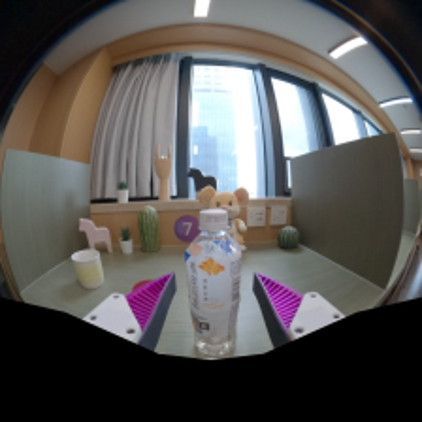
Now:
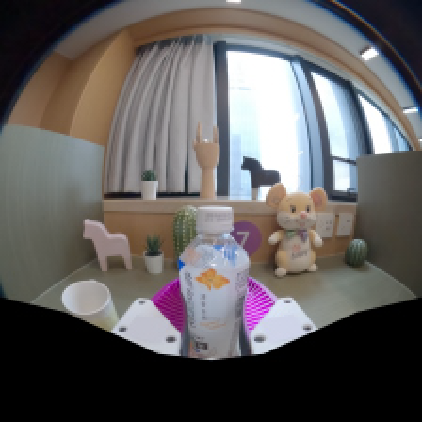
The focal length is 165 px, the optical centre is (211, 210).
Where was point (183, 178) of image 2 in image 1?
[149, 185]
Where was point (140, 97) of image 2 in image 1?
[115, 117]
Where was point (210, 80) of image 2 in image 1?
[172, 99]
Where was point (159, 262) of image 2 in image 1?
[129, 246]
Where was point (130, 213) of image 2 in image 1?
[110, 213]
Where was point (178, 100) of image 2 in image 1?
[144, 120]
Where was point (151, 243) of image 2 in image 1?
[124, 232]
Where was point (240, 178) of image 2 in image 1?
hidden
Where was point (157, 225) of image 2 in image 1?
[128, 220]
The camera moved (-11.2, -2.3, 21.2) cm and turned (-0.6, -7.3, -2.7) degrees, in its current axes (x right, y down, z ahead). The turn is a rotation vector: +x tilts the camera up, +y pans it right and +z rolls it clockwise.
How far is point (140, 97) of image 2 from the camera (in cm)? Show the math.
In image 1: (115, 117)
Lens distortion: too large to triangulate
Estimated depth ~ 72.2 cm
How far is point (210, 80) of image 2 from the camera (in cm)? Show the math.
In image 1: (172, 99)
Lens distortion: too large to triangulate
Estimated depth ~ 77.4 cm
